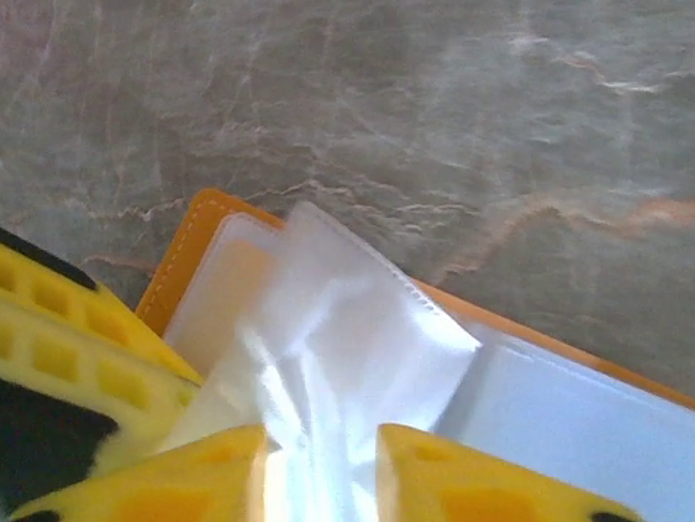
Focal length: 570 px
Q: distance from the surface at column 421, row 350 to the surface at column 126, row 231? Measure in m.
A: 0.090 m.
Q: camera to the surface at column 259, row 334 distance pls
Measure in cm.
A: 13.3 cm.
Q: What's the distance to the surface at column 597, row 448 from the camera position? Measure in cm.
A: 11.0 cm.
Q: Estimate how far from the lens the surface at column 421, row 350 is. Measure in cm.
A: 12.5 cm.
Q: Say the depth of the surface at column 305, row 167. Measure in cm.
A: 14.8 cm.
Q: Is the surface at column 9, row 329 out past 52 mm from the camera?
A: Yes.
